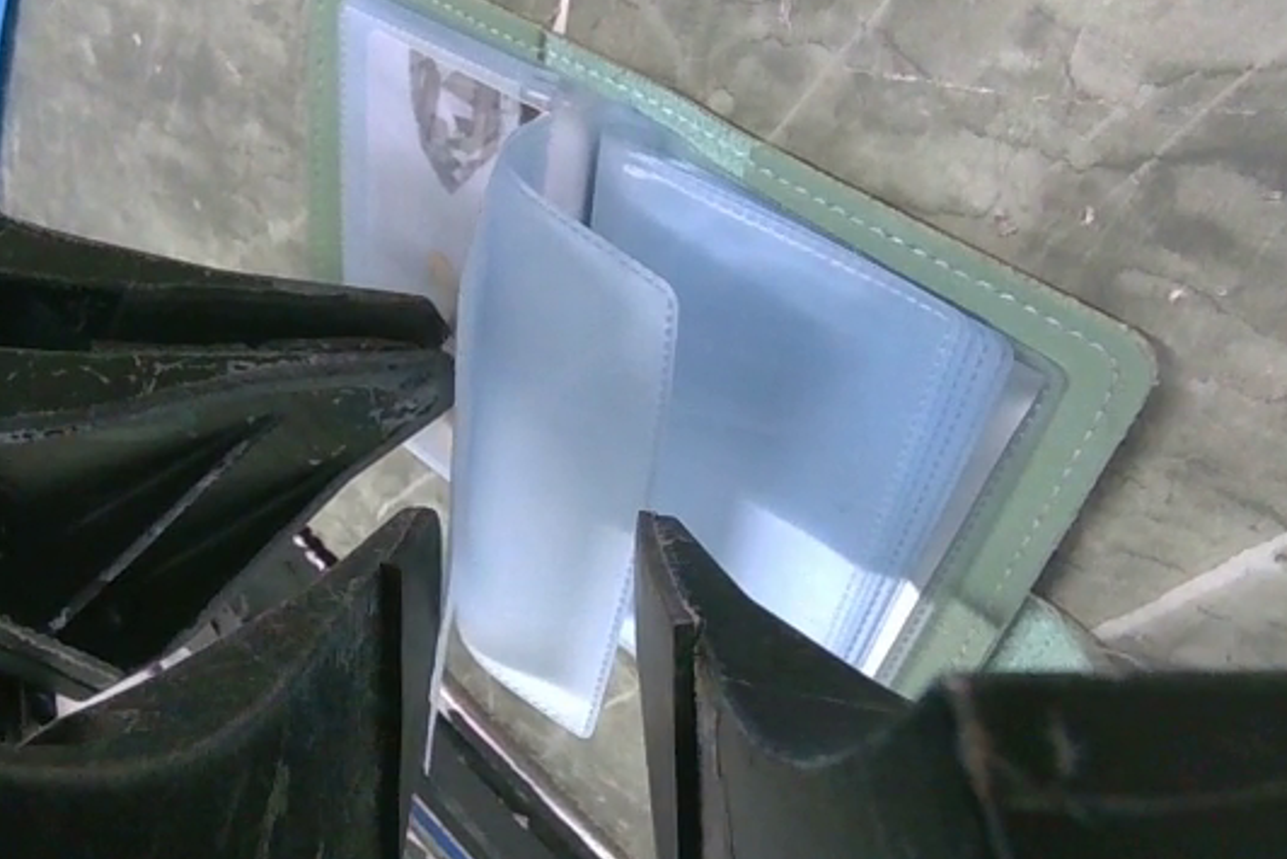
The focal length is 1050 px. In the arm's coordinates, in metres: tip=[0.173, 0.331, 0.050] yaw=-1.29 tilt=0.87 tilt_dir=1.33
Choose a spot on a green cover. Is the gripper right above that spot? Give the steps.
Green cover: pixel (1097, 364)
Going straight down, the gripper lands at: (681, 455)
Gap right in the image: about 0.055 m
Gap up in the image: about 0.031 m
Image right, in the arm's axes = (cos(yaw), sin(yaw)) = (cos(-1.29), sin(-1.29)) = (0.277, -0.961)
Image up, in the arm's axes = (-sin(yaw), cos(yaw)) = (0.961, 0.277)
Move = gap right * image right + gap up * image up = 0.055 * (0.277, -0.961) + 0.031 * (0.961, 0.277) = (0.045, -0.044) m
New position = tip + move = (0.173, 0.331) + (0.045, -0.044) = (0.218, 0.287) m
Distance to move = sqrt(0.045^2 + (-0.044)^2) = 0.063 m
Lined up (within 0.02 m)? 0.063 >= 0.02, so no
